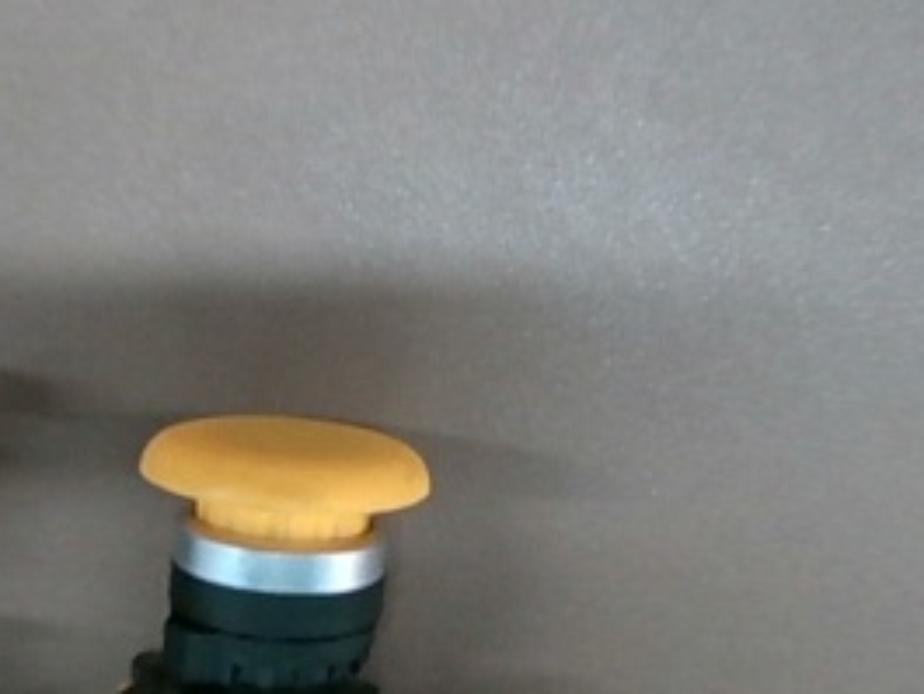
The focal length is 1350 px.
Question: Give the true size of the yellow button at (x=273, y=483) along its longest axis. A rough figure will do. Use a full sentence.
Answer: Lengthwise, the yellow button at (x=273, y=483) comes in at around 0.04m.

Question: Could you estimate how far the yellow button at (x=273, y=483) is from the camera? A rough figure will do. Use a full sentence.
Answer: The z-distance from the camera to the yellow button at (x=273, y=483) is 0.18m.

